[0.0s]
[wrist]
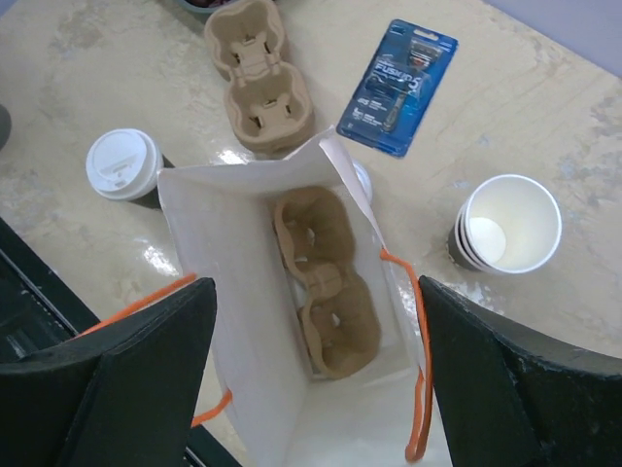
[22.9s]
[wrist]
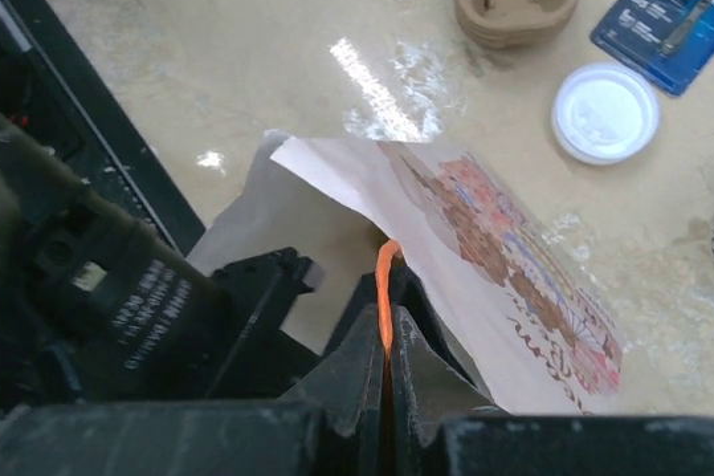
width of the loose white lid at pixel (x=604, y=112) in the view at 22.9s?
0.096 m
